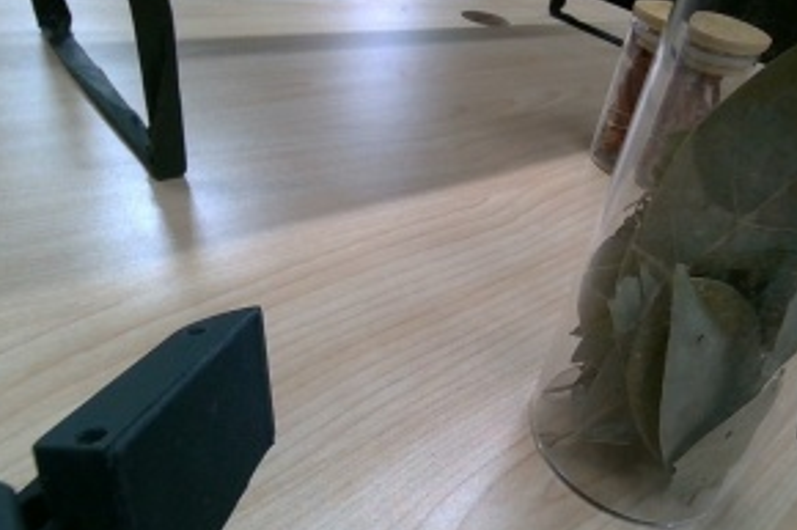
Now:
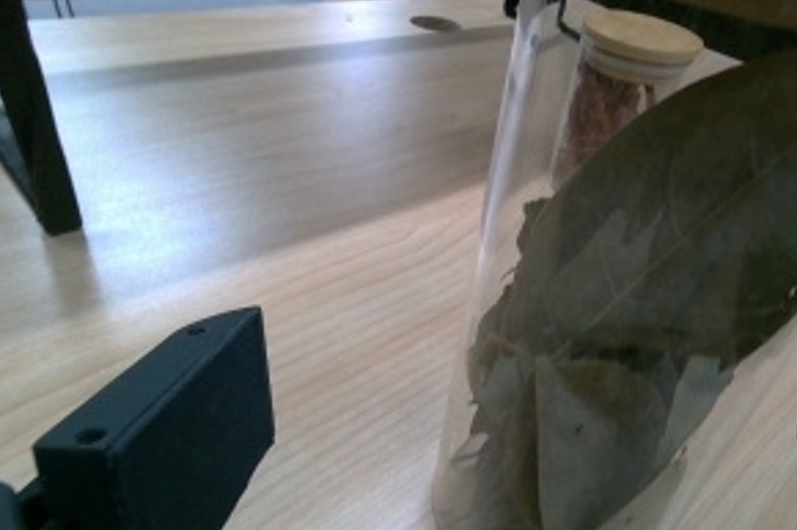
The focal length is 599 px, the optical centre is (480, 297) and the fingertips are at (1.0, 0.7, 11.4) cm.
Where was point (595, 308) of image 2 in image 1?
[718, 232]
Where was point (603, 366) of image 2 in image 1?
[720, 286]
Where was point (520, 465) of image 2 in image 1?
[645, 370]
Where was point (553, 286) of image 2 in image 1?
[682, 212]
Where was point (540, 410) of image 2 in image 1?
[673, 313]
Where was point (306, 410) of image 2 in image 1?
[408, 342]
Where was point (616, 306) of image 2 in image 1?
[739, 229]
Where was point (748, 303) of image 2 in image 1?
out of view
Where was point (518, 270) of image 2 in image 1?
[647, 199]
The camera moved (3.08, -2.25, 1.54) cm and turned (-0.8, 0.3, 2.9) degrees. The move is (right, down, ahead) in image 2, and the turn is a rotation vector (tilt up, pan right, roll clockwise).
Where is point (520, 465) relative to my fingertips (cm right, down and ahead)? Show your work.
In image 1: (645, 370)
Lens distortion: small
Without the rotation = (645, 370) rotated by (0.8, -0.3, -2.9) degrees = (645, 353)
Parallax in x = 645 - 520 = 125 px
Pixels from centre = 645 - 480 = 165 px
Depth = (focal length · move right - pixels from centre · move ahead) / parallax = (599 · 3.08 - 165 · 1.54) / 125 = (1844.92 - 254.1) / 125 = 1590.82 / 125 = 12.7 cm
Right of the camera = (x - centre x) · depth / focal length = (520 - 480) · 12.7 / 599 = 0.8 cm
Down from the camera = (y - centre y) · depth / focal length = (465 - 297) · 12.7 / 599 = 3.6 cm
Offset = (right, down, depth) - fingertips = (0.8, 3.6, 12.7) - (1.0, 0.7, 11.4) = (-0.2, 2.9, 1.3) cm
If I closed now, would that point be between the fingertips? no
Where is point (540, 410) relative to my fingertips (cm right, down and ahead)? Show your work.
In image 1: (673, 313)
Lens distortion: small
Without the rotation = (673, 313) rotated by (0.8, -0.3, -2.9) degrees = (670, 295)
Parallax in x = 670 - 540 = 130 px
Pixels from centre = 670 - 480 = 190 px
Depth = (focal length · move right - pixels from centre · move ahead) / parallax = (599 · 3.08 - 190 · 1.54) / 130 = (1844.92 - 292.6) / 130 = 1552.32 / 130 = 11.9 cm
Right of the camera = (x - centre x) · depth / focal length = (540 - 480) · 11.9 / 599 = 1.2 cm
Down from the camera = (y - centre y) · depth / focal length = (410 - 297) · 11.9 / 599 = 2.2 cm
Offset = (right, down, depth) - fingertips = (1.2, 2.2, 11.9) - (1.0, 0.7, 11.4) = (0.2, 1.5, 0.5) cm
If I closed now, would that point be between the fingertips? maybe
